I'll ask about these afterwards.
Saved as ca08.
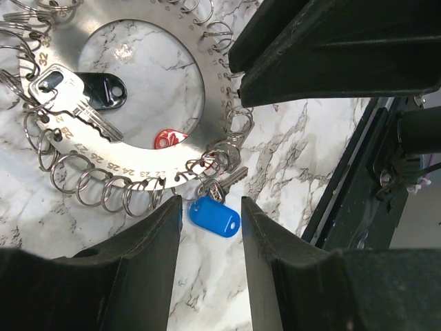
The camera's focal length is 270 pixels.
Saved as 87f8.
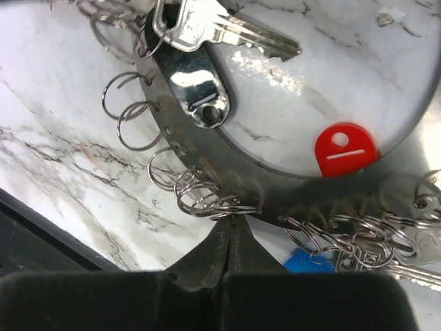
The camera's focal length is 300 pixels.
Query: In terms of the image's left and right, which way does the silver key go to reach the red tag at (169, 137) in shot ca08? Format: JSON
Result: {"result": "right"}
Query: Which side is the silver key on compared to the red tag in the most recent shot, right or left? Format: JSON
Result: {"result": "left"}
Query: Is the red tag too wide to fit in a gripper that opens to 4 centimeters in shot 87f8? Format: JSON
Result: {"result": false}
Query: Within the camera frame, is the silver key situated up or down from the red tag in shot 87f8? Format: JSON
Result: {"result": "up"}
